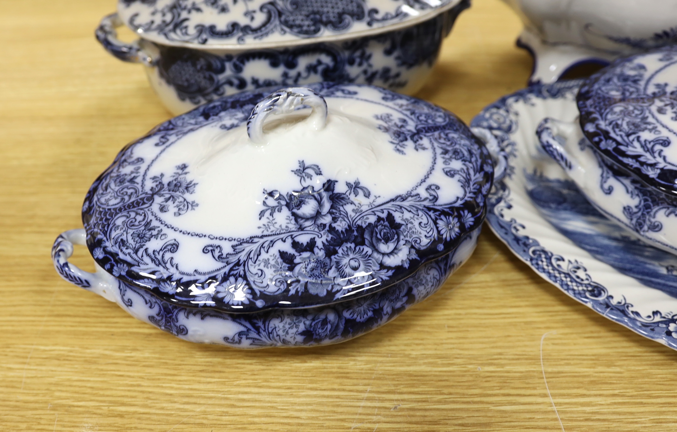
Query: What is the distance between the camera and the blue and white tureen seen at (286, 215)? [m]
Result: around 0.551 m
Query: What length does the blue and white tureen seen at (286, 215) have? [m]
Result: around 0.272 m
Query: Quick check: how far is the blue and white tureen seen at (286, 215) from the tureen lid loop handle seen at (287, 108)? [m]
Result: around 0.070 m
